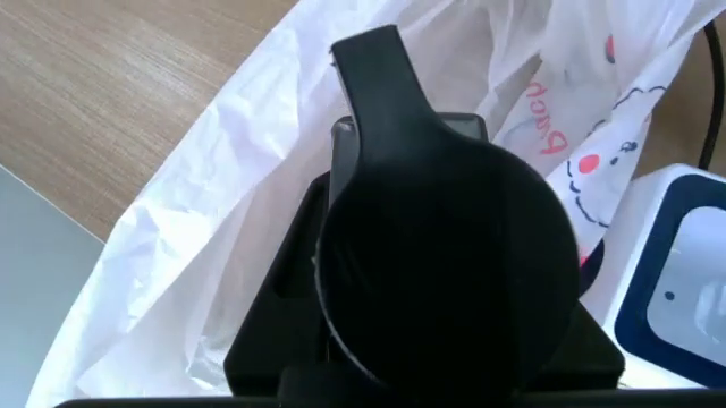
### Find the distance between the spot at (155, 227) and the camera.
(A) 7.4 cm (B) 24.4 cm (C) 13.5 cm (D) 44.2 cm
(C)

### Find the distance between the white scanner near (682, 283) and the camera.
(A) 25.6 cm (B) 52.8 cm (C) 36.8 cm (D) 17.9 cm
(D)

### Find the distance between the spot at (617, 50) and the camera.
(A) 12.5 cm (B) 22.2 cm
(B)

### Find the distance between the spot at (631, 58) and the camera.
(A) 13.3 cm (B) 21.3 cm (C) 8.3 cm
(B)

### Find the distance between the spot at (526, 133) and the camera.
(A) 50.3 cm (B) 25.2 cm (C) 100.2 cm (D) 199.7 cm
(B)

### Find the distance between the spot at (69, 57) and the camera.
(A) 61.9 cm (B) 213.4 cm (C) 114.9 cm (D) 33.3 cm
(D)

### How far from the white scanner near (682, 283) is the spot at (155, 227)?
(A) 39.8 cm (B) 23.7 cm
(B)

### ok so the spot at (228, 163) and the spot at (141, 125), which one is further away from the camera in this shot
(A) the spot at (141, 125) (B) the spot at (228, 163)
(A)

